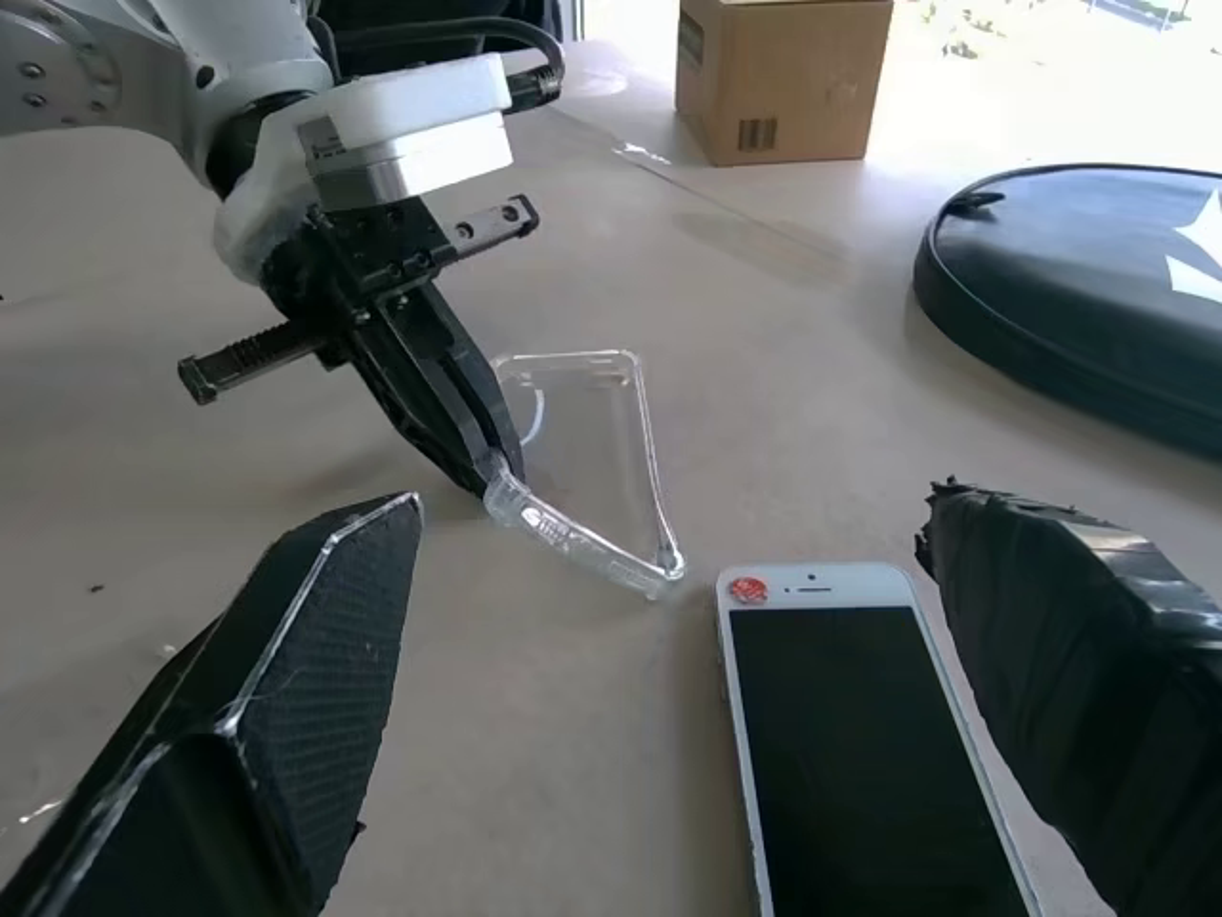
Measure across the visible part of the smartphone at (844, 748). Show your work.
Actual size ≈ 5.8 cm
Opposite edges: (738, 764), (968, 730)
Size in the image = √((968 - 738)² + (764 - 730)²) = 232 px
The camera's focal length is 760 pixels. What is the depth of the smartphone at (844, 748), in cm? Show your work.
Depth = focal length · actual size / size in the image = 760 · 5.8 / 232 = 19.0 cm
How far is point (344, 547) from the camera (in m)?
0.077
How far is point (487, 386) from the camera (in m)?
0.241
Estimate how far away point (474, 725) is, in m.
0.189
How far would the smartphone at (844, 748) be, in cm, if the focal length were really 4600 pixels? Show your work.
Depth = focal length · actual size / size in the image = 4600 · 5.8 / 232 = 115.0 cm
